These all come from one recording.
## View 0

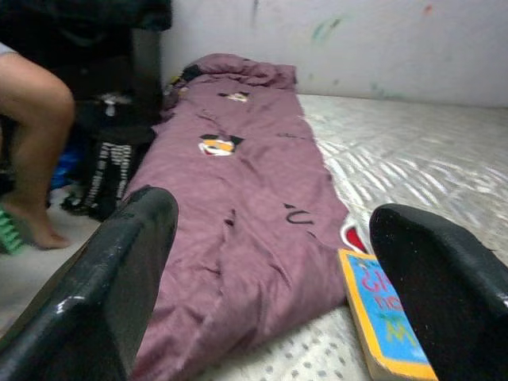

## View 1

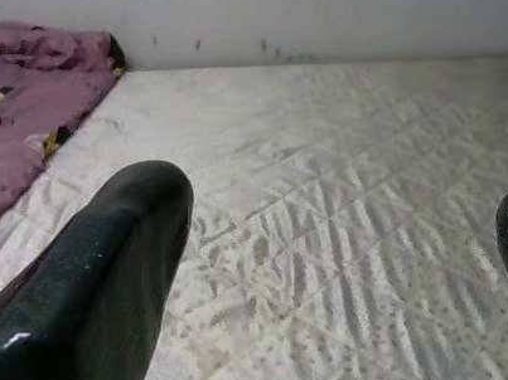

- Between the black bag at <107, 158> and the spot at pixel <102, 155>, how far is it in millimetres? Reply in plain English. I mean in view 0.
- Close to 14 millimeters.
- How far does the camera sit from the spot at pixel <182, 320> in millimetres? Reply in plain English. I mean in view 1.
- Close to 631 millimeters.
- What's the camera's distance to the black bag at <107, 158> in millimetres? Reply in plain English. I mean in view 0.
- I'd estimate 1087 millimeters.
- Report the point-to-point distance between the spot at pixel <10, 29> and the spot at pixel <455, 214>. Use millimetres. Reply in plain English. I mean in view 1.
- I'd say 1210 millimeters.
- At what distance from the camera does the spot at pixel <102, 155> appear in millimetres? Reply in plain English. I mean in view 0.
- Estimated at 1083 millimeters.
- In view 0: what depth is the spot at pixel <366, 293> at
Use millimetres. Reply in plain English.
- About 397 millimeters from the camera.
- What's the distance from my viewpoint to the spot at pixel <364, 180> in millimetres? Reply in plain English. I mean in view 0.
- 723 millimeters or so.
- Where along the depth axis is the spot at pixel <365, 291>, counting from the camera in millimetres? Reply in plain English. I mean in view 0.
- The spot at pixel <365, 291> sits about 399 millimeters away.
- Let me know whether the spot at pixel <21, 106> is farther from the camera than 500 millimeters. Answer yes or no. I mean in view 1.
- Yes
